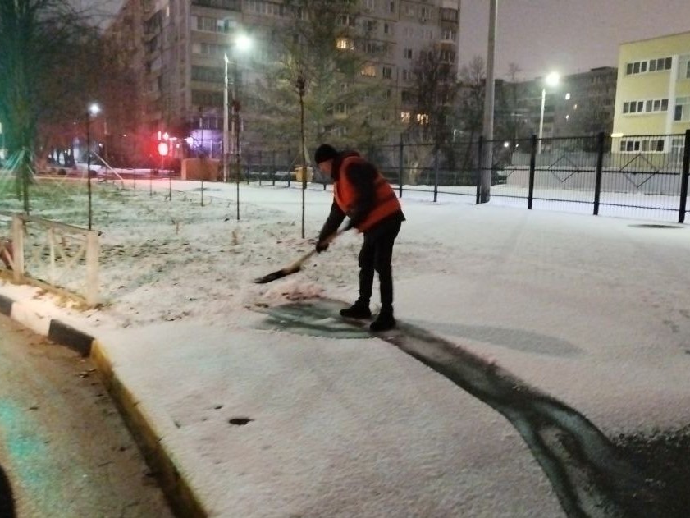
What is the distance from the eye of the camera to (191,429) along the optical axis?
3.88 metres

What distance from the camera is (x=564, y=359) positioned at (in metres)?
4.93

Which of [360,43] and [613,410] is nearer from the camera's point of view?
[613,410]

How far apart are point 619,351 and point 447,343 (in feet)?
4.35

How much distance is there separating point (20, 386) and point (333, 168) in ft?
9.89

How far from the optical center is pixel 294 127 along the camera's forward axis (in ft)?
117

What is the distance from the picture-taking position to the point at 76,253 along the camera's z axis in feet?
23.9

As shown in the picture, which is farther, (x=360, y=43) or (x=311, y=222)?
(x=360, y=43)

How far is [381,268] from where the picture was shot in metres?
5.75

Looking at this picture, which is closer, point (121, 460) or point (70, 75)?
point (121, 460)

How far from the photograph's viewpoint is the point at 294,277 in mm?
8102

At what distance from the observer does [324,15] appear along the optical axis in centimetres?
3603

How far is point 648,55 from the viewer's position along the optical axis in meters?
43.8

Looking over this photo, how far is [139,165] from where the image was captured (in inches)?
2648

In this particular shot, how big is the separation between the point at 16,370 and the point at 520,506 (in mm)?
4228

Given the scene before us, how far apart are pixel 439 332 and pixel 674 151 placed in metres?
21.3

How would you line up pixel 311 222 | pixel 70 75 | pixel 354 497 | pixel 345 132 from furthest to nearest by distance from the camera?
1. pixel 345 132
2. pixel 70 75
3. pixel 311 222
4. pixel 354 497

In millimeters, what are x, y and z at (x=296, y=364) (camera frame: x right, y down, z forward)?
(-362, 790, 4938)

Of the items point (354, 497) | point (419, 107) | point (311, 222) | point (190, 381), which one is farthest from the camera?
point (419, 107)

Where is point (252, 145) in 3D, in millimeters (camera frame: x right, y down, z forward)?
(-7502, -9162, 53500)

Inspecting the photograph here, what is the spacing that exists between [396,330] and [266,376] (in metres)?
1.49

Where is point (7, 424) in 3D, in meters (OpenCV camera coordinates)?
(-2.20, 1.08, 4.32)

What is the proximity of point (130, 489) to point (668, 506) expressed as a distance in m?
2.70
